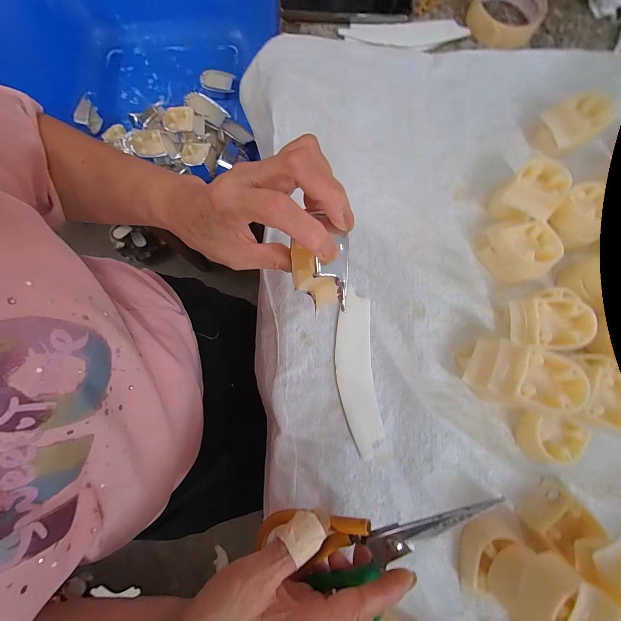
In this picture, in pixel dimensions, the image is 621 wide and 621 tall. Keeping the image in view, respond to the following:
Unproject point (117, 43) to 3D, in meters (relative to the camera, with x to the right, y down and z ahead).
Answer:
(-0.426, -0.589, 0.638)

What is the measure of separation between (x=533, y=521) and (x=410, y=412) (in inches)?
5.22

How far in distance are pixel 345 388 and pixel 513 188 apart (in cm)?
25.3

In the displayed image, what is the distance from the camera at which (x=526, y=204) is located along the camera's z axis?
0.279 metres

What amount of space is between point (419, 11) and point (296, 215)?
0.421 m

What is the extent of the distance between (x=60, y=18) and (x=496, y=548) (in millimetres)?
1082

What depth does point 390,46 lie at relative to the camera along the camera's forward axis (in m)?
0.350

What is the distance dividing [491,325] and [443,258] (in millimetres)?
82

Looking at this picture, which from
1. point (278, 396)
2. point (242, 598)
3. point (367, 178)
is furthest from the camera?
point (367, 178)

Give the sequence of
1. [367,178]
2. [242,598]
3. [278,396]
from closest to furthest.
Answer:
[242,598]
[278,396]
[367,178]

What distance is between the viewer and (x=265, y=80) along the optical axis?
32.7cm

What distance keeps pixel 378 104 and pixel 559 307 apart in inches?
11.25

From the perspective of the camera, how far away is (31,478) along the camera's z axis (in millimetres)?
161

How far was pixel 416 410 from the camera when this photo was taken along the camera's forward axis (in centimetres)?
27.1

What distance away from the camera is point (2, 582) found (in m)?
0.145

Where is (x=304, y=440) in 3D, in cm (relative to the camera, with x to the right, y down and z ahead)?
(-0.5, 12.0, 26.6)

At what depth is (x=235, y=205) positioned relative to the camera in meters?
0.162

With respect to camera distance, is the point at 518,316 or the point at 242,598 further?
the point at 518,316

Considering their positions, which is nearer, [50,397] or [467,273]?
[50,397]

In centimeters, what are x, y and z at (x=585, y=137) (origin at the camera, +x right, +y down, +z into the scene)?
(29.2, -18.3, 30.7)

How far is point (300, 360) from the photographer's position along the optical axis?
28.1cm

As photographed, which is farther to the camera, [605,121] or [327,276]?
[605,121]

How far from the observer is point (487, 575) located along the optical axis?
0.234 m
